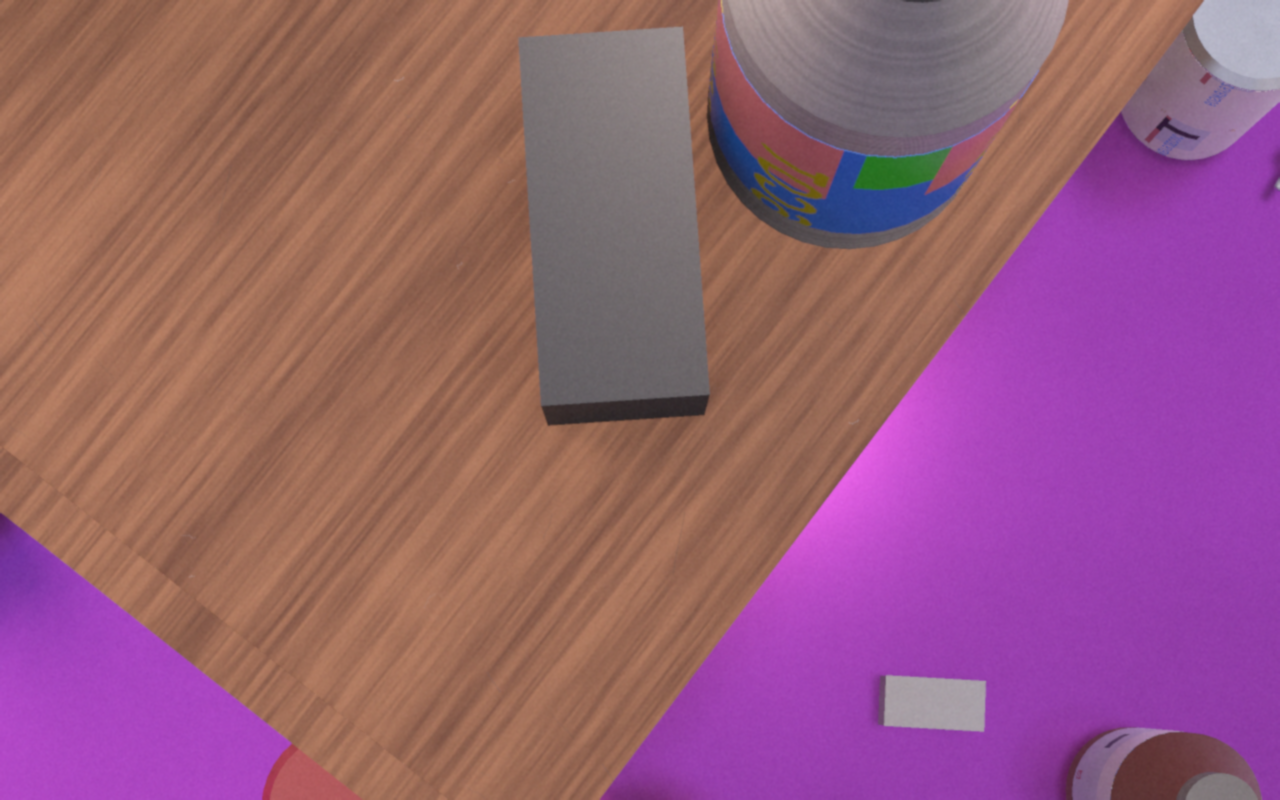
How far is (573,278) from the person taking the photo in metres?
0.39

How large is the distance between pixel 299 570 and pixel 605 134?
110 millimetres

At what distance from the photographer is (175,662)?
36.80 inches

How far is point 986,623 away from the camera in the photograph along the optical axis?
36.93 inches

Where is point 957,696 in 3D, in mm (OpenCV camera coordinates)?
(144, 135, 910)

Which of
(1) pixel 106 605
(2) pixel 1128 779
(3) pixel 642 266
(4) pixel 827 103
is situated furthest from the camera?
(1) pixel 106 605

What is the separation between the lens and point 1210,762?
0.81 m

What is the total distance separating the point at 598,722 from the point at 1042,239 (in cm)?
60.6

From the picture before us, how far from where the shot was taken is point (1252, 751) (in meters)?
0.93

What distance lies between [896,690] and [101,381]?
55.8 cm

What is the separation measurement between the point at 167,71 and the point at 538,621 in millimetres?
142

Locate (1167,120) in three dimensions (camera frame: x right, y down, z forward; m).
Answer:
(0.243, -0.129, 0.924)

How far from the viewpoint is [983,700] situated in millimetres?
910

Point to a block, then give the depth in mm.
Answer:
[932, 703], 910 mm

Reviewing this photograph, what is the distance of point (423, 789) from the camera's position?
40.8cm

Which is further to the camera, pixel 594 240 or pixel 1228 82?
pixel 1228 82

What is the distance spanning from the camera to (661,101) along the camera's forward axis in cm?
39.8

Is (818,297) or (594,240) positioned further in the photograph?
(818,297)
